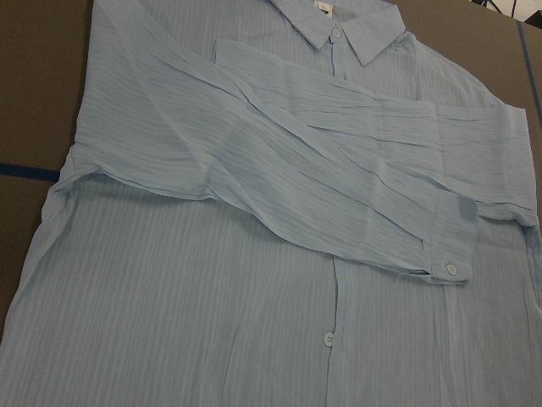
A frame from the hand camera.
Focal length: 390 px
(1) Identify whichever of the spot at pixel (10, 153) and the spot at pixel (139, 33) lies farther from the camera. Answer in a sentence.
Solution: Between the spot at pixel (10, 153) and the spot at pixel (139, 33), the more distant from the lens is the spot at pixel (139, 33).
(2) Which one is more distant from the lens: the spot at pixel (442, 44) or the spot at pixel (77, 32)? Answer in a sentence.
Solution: In this photo, of the spot at pixel (442, 44) and the spot at pixel (77, 32), the more distant one is the spot at pixel (442, 44).
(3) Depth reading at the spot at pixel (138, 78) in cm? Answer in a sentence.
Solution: In camera coordinates, the spot at pixel (138, 78) has a depth of 38.1 centimeters.
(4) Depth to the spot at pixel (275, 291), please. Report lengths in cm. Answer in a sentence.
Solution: The distance from the camera to the spot at pixel (275, 291) comes out to 36.1 centimeters.
